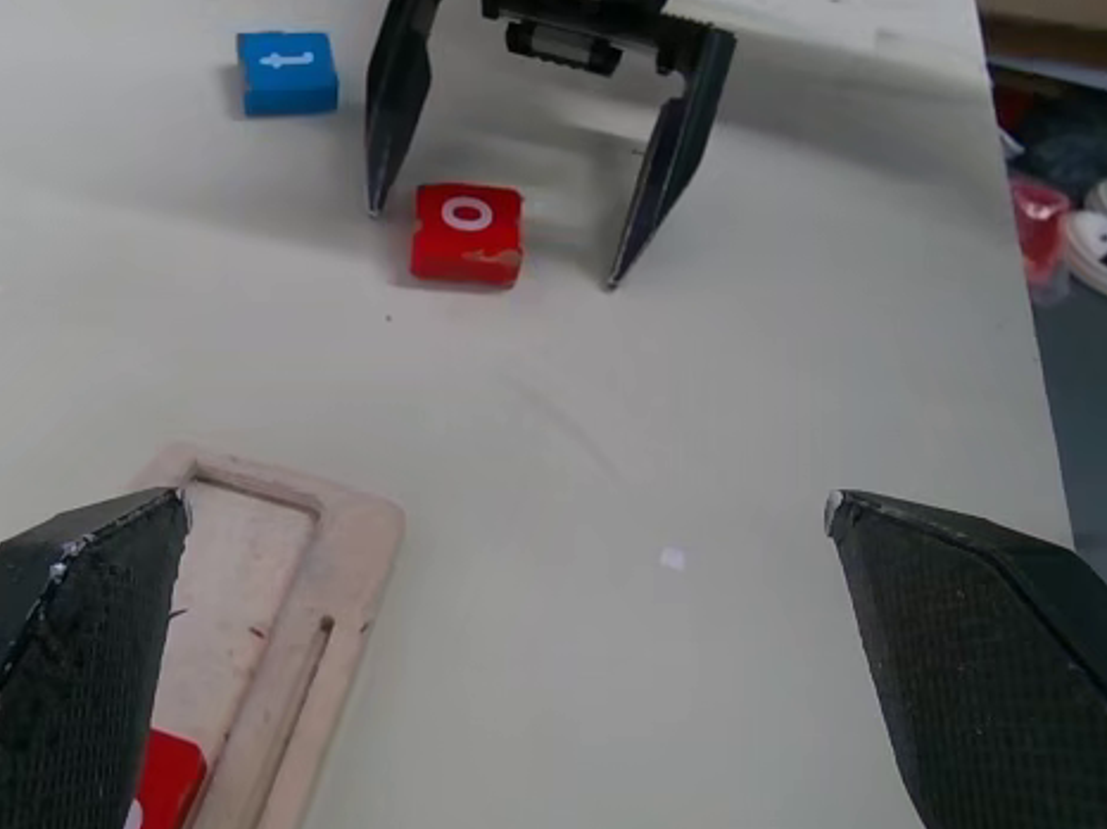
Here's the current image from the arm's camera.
Determine the physical width of the blue block located at (291, 65).
2.7 centimetres
